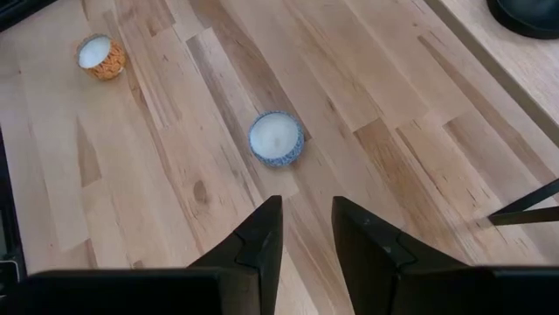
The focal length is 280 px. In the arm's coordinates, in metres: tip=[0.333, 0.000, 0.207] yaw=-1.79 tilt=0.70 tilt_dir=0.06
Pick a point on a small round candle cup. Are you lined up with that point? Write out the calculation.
Small round candle cup: at (276, 139)
Going straight down, the gripper lands at: (339, 233)
Error right in the image ≈ -0.063 m
Error up in the image ≈ 0.104 m
Image right, in the arm's axes = (cos(yaw), sin(yaw)) = (cos(-1.79), sin(-1.79)) = (-0.217, -0.976)
Image up, in the arm's axes = (-sin(yaw), cos(yaw)) = (0.976, -0.217)
Move = error right · image right + error up · image up = -0.063 · (-0.217, -0.976) + 0.104 · (0.976, -0.217) = (0.115, 0.039) m
New position = tip + move = (0.333, 0.000) + (0.115, 0.039) = (0.448, 0.039) m
Length of the move = √(0.115² + 0.039²) = 0.121 m
Lined up (within 0.02 m)? 0.121 ≥ 0.02, so no
